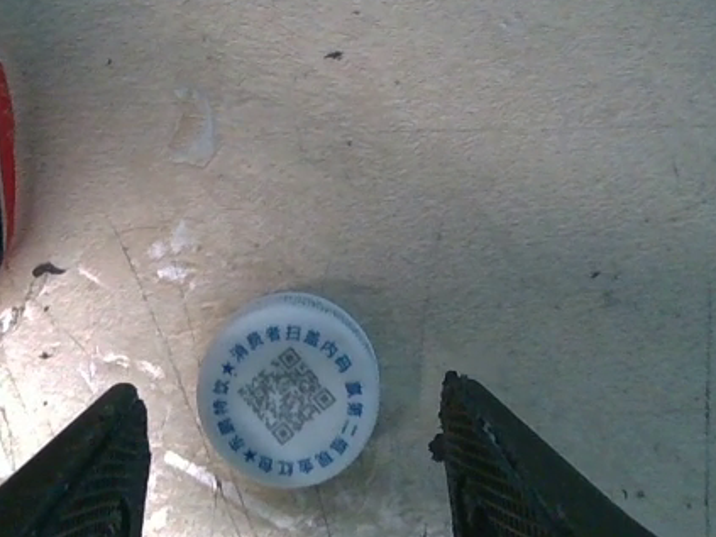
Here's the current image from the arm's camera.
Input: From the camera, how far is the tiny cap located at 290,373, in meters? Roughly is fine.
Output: Roughly 0.11m.
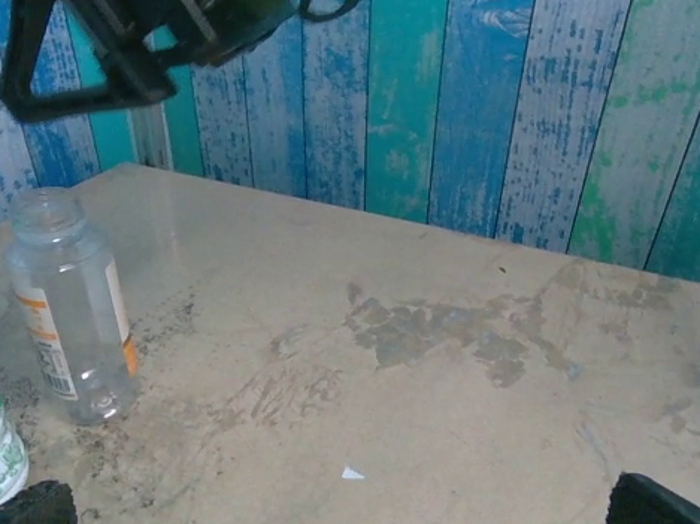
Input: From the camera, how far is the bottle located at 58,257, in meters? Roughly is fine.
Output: Roughly 0.32m.
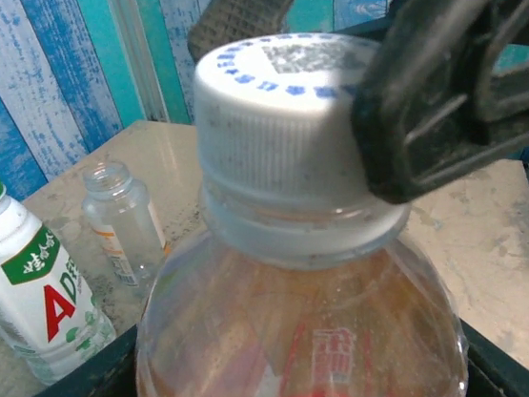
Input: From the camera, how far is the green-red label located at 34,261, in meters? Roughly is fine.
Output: Roughly 0.25m.
